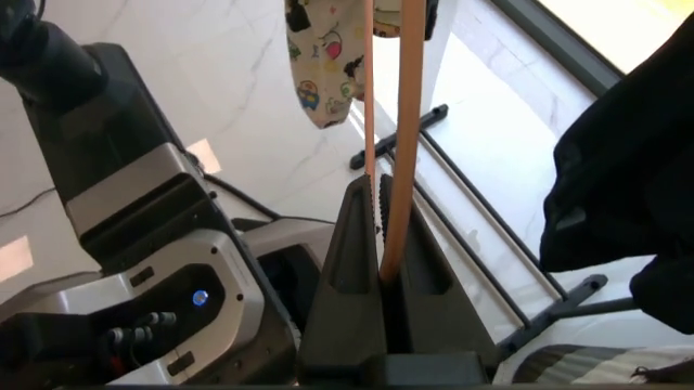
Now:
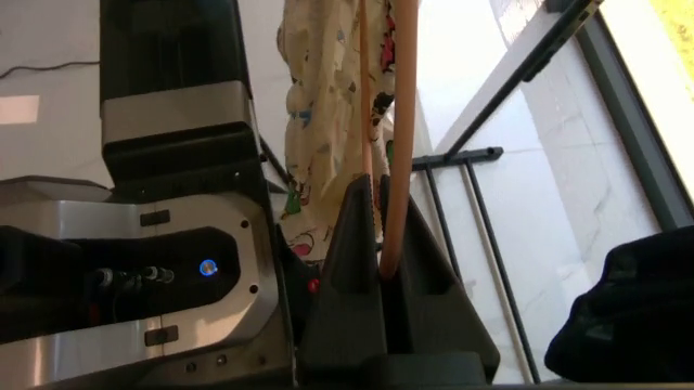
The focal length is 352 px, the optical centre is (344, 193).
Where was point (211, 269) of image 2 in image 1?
[203, 297]
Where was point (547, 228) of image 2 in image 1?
[514, 155]
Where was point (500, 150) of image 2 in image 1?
[444, 106]
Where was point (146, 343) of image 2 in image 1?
[171, 374]
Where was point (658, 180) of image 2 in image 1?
[593, 71]
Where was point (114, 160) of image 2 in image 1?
[92, 247]
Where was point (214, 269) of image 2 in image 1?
[205, 296]
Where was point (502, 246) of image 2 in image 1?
[483, 188]
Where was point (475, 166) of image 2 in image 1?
[429, 130]
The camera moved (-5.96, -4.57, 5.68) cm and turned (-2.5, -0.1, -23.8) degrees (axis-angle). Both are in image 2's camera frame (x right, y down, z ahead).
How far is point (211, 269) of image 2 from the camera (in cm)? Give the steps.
Match in image 1: (203, 297)
Lens distortion: small
Corrected for the turn = (203, 297) rotated by (2.5, 0.1, 23.8) degrees = (178, 216)
Disparity in y = 216 - 269 = -53 px
Pixels from centre = 216 - 193 = 23 px
Depth = (focal length × move down - pixels from centre × move ahead) / disparity = (352 × (-4.57) - 23 × 5.68) / (-53) = (-1608.64 - 130.64) / (-53) = -1739.28 / (-53) = 32.8 cm
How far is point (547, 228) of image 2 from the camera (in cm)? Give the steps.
Match in image 1: (514, 155)
Lens distortion: small
Corrected for the turn = (514, 155) rotated by (2.5, 0.1, 23.8) degrees = (519, 212)
Disparity in x = 519 - 547 = -28 px
Pixels from centre = 519 - 344 = 175 px
Depth = (focal length × move right - pixels from centre × move ahead) / disparity = (352 × (-5.96) - 175 × 5.68) / (-28) = (-2097.92 - 994) / (-28) = -3091.92 / (-28) = 110.4 cm
